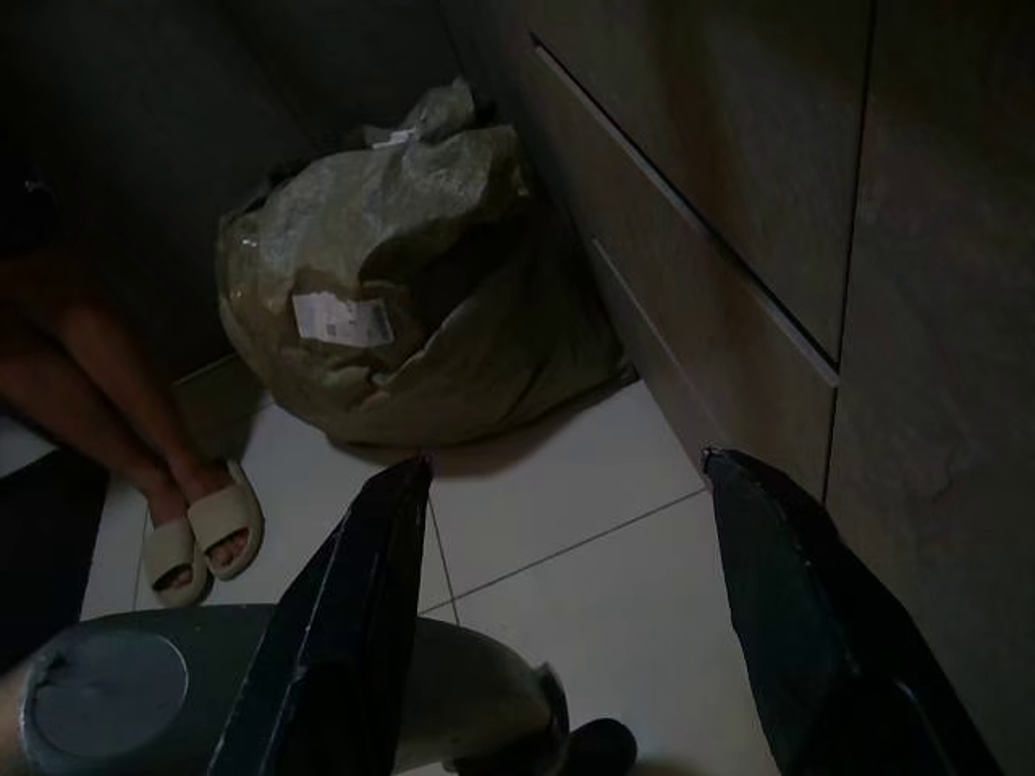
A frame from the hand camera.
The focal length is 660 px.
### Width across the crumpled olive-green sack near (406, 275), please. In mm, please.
Roughly 494 millimetres.

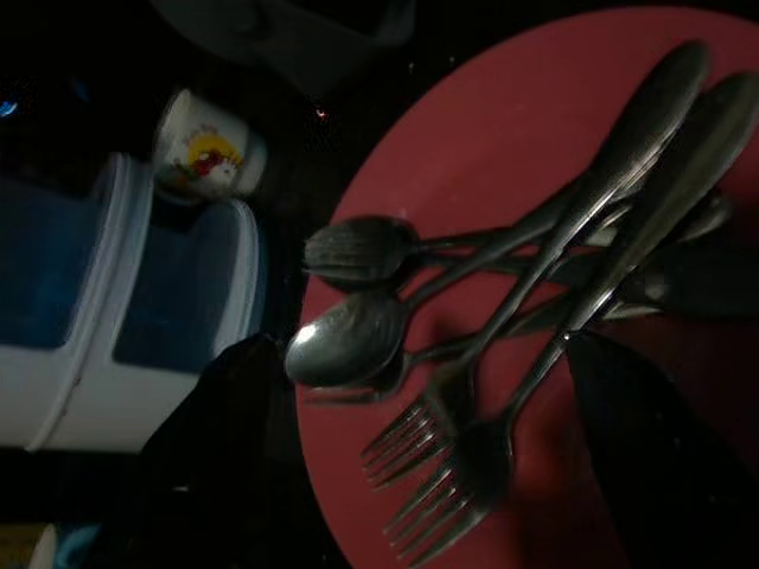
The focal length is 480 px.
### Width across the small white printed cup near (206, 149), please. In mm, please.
Roughly 110 millimetres.

